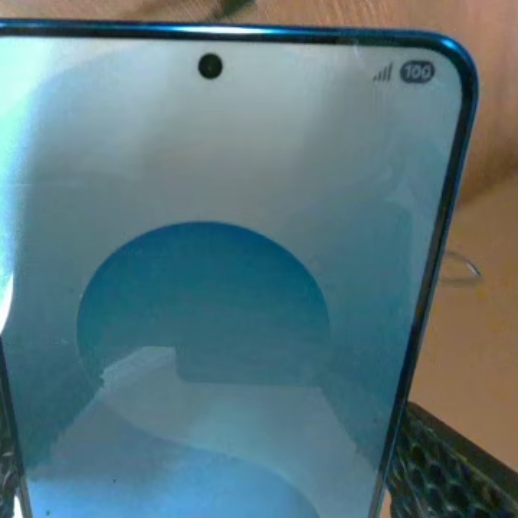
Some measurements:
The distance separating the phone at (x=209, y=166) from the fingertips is 2.1 inches.
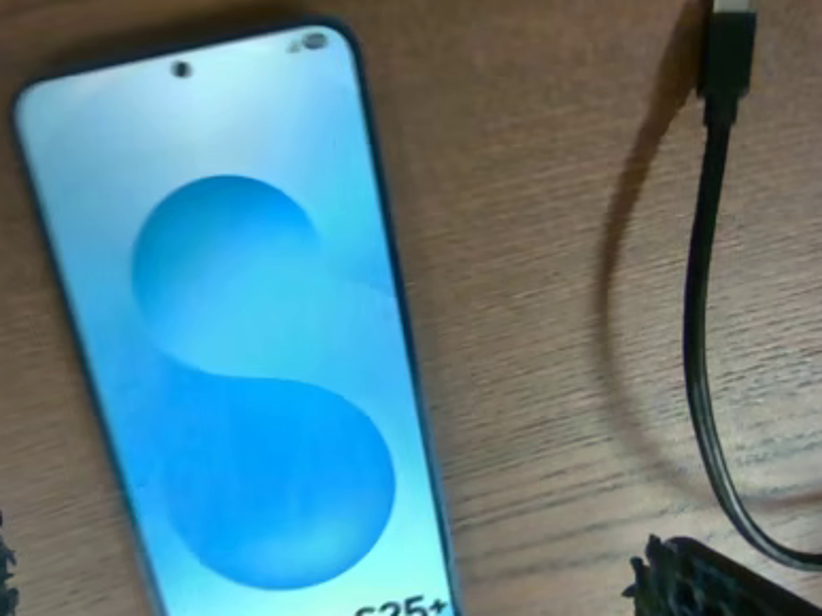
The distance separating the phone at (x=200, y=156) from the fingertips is 3.7 inches.
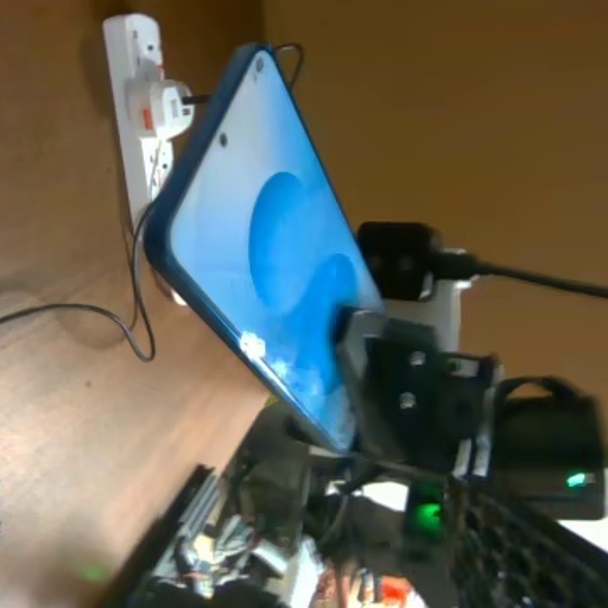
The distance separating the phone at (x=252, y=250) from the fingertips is 3.0 inches.
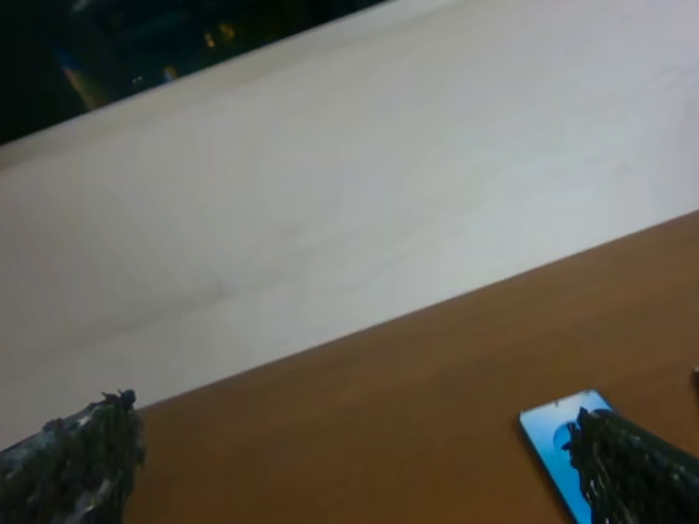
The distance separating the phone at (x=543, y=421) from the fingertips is 14.3 inches.
